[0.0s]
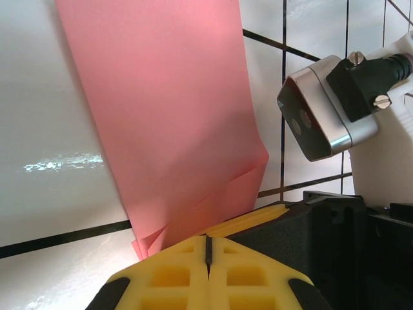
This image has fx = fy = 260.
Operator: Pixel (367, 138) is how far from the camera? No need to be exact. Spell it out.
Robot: Four inches.
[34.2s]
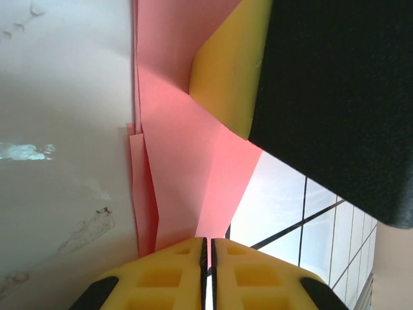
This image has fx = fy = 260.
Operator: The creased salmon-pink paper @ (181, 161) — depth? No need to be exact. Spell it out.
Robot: Four inches.
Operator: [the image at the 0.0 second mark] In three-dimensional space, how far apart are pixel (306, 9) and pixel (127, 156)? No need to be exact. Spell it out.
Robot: Seven inches.
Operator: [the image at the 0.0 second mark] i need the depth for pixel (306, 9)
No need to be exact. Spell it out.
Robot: Eight inches.
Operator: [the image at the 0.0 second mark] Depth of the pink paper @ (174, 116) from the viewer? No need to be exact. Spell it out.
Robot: Five inches.
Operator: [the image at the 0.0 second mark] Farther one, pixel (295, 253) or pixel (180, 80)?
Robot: Pixel (180, 80).
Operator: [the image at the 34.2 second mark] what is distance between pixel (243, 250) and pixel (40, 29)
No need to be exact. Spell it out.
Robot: Three inches.
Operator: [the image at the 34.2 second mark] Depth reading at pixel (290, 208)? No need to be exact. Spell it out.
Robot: Seven inches.
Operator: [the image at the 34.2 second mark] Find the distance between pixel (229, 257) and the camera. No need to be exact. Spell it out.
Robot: Three inches.
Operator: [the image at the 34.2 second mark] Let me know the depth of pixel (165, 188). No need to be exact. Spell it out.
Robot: Three inches.
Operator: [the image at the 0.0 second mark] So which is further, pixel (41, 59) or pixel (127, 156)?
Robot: Pixel (127, 156).
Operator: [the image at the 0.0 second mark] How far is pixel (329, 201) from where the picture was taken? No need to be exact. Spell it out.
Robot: Four inches.
